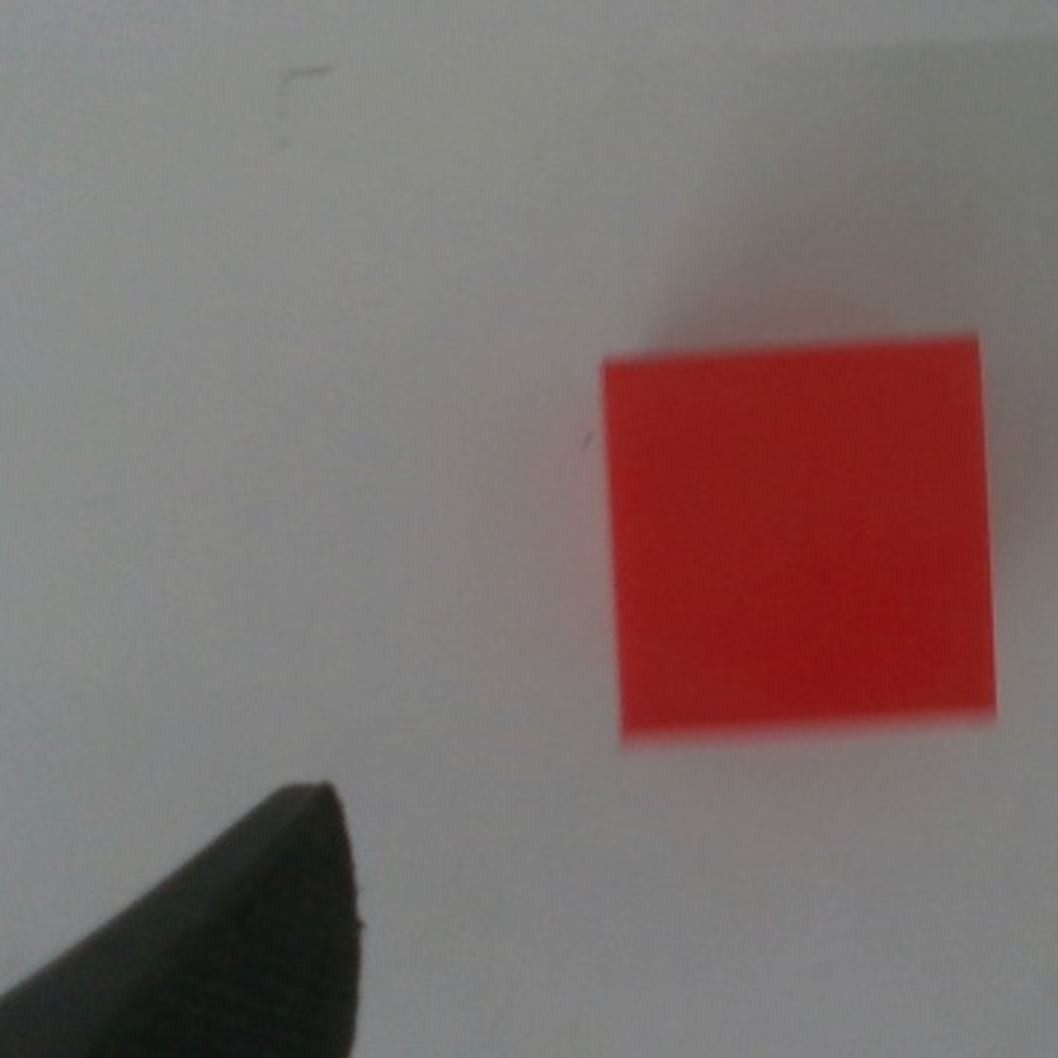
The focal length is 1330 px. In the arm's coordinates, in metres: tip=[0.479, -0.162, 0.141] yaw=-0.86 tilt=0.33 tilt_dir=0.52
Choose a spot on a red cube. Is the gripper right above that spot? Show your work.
Red cube: at (800, 536)
Spot straight below the gripper: (737, 755)
Gap right in the image ≈ 0.009 m
Gap up in the image ≈ 0.028 m
Image right, in the arm's axes = (cos(yaw), sin(yaw)) = (cos(-0.86), sin(-0.86)) = (0.652, -0.758)
Image up, in the arm's axes = (-sin(yaw), cos(yaw)) = (0.758, 0.652)
Move = gap right × image right + gap up × image up = 0.009 × (0.652, -0.758) + 0.028 × (0.758, 0.652) = (0.027, 0.011) m
Goal = tip + move = (0.479, -0.162) + (0.027, 0.011) = (0.506, -0.151) m
Distance to move = √(0.027² + 0.011²) = 0.029 m
Lined up (within 0.02 m)? 0.029 ≥ 0.02, so no
